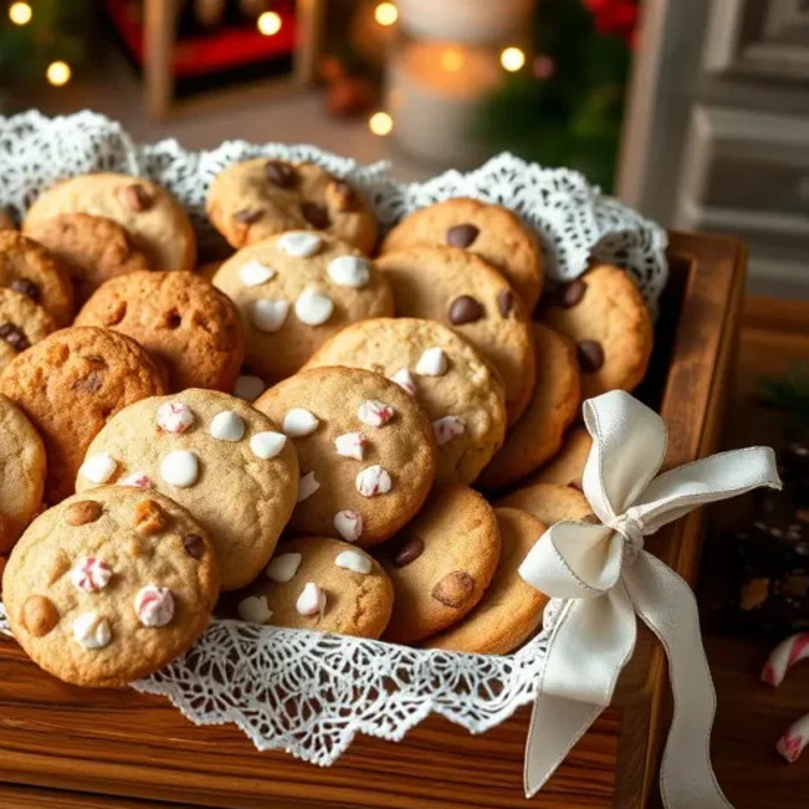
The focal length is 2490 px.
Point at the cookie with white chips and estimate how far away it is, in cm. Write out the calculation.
Location: (205, 469)
Edge pixels: (113, 417), (289, 518)
Apparent size = √((289 - 113)² + (518 - 417)²) = 203 px
Real size ≈ 6.9 cm
Distance = focal length × real size / apparent size = 2490 × 6.9 / 203 = 84.6 cm
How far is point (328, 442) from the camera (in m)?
0.865
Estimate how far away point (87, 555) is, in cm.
81.3
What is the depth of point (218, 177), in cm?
99.6
